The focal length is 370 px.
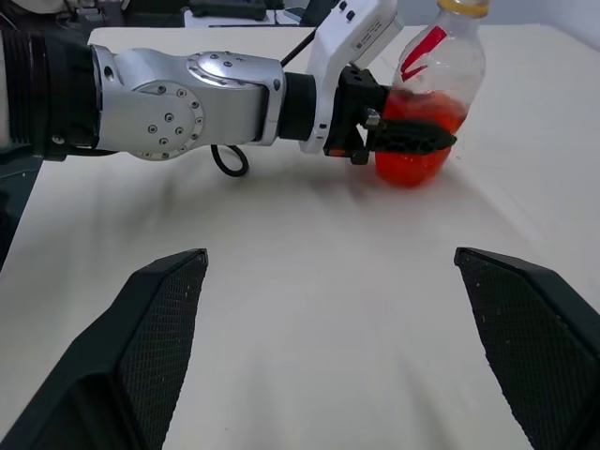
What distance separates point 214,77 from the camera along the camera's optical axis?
0.798ft

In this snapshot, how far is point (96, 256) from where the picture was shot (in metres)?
0.27

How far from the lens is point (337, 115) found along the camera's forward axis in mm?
267

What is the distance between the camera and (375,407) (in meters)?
0.21

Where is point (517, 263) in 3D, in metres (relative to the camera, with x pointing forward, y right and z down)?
(0.082, 0.050, 0.009)

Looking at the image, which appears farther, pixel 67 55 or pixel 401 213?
pixel 401 213

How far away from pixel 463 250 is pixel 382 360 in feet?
0.49

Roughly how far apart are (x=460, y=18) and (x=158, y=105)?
0.690 feet

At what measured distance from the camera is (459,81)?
0.893ft

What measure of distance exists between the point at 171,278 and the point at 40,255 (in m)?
0.25

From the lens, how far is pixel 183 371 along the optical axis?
0.09 meters

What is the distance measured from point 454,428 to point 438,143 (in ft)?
0.66

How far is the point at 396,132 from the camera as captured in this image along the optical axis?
0.28 meters

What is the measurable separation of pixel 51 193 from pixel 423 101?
31.1cm

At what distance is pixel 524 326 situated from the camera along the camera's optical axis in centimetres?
7.4

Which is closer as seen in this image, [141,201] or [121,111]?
[121,111]

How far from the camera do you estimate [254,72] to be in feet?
0.83

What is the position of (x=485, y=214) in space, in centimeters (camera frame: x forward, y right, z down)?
(32.3, 16.8, -0.9)

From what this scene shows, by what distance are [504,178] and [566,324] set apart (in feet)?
1.11

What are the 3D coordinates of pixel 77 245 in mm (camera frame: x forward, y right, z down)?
(279, -162, 15)

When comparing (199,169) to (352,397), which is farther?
(199,169)
